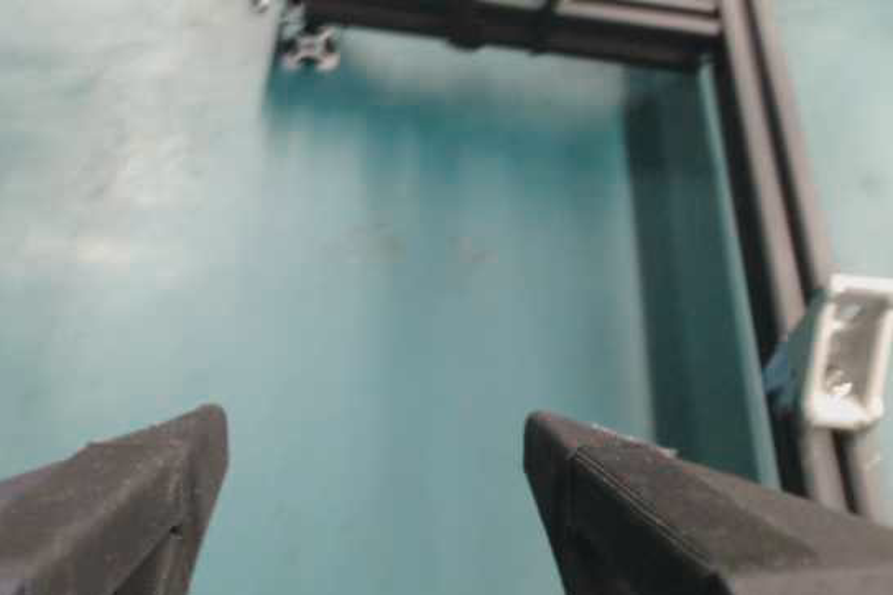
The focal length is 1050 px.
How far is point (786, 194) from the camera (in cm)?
32.2
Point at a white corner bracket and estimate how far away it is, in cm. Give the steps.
Pixel: (824, 373)
Endpoints: (820, 426), (838, 274)
Size in pixels = √((838 − 820)² + (426 − 274)²) = 153 px
Real size ≈ 3.9 cm
Distance = focal length × real size / size in pixels = 1050 × 3.9 / 153 = 26.8 cm
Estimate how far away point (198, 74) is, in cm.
38.7
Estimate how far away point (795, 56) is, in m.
0.42
